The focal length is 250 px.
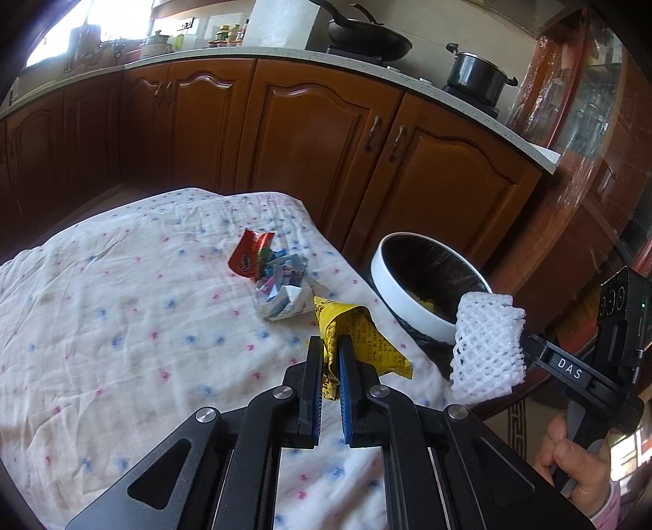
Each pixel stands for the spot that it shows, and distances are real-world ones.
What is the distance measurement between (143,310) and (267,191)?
71.3 centimetres

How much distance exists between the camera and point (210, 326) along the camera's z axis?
0.756 ft

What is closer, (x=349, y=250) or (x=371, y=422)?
(x=371, y=422)

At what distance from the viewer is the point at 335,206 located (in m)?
0.80

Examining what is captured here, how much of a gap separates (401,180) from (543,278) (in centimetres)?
53.3

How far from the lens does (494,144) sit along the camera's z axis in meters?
0.51

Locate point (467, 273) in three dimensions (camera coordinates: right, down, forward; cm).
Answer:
(23.8, -0.9, 39.7)

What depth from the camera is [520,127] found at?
75.4 centimetres

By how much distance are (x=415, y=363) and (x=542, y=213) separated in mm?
716

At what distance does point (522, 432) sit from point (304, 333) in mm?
1264

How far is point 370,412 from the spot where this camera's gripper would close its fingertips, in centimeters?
6.1

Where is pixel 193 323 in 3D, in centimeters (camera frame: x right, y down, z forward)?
(-13.5, 4.4, 22.6)

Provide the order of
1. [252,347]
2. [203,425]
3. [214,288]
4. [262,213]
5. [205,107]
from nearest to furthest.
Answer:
[203,425] < [252,347] < [214,288] < [262,213] < [205,107]

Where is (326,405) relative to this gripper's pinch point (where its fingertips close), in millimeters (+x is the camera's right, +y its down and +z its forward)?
(-2, 77, 77)

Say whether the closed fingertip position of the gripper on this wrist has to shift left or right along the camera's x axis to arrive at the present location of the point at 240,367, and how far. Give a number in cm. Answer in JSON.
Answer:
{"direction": "left", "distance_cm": 8.0}

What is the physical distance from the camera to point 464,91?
0.59m

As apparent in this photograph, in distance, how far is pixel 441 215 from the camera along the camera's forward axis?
0.70 metres

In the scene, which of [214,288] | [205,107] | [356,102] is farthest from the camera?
[205,107]

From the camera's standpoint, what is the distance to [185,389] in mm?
178

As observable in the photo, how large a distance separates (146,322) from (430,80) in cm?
130.7

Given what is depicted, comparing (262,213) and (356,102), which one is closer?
(262,213)

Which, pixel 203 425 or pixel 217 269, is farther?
pixel 217 269

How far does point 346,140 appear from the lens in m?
0.65

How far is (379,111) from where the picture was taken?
1.872 ft

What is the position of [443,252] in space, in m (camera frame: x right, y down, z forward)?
(0.200, -0.045, 0.420)

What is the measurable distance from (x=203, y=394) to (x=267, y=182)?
77.6cm

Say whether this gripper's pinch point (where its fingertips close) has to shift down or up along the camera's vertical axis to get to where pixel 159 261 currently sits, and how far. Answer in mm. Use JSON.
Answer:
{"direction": "up", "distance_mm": 56}
